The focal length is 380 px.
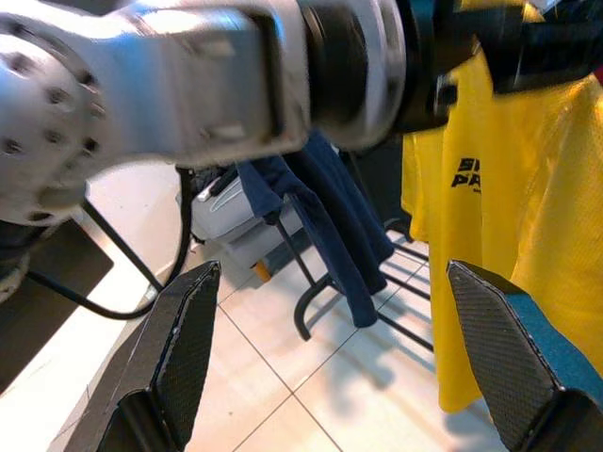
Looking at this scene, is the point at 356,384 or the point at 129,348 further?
the point at 356,384

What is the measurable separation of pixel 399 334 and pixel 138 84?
956 millimetres

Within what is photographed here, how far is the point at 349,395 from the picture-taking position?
89.8 centimetres

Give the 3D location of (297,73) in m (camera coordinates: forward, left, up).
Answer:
(0.125, 0.000, 0.048)

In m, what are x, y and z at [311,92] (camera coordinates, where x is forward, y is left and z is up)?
(0.132, -0.005, 0.045)

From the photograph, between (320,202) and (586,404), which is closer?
(586,404)

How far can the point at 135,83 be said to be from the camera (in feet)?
0.372

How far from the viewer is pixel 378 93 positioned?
0.135 meters

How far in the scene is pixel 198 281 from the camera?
0.096m

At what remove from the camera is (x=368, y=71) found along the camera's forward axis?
13.3 cm

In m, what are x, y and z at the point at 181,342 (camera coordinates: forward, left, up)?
(0.079, 0.024, -0.025)

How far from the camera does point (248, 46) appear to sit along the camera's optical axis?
0.117 metres

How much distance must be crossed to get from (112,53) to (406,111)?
0.327 feet

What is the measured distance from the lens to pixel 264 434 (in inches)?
36.20

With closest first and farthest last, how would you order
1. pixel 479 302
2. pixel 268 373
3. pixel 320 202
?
1. pixel 479 302
2. pixel 320 202
3. pixel 268 373

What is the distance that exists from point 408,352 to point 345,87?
35.27 inches

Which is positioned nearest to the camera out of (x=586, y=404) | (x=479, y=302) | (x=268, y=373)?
(x=586, y=404)

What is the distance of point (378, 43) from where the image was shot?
0.127 meters

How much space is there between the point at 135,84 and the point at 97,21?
20 mm

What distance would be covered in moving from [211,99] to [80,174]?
5.5 cm

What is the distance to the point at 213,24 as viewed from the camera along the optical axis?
11.1 centimetres

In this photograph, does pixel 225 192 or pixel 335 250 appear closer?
pixel 335 250

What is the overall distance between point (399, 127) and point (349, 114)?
0.072 feet
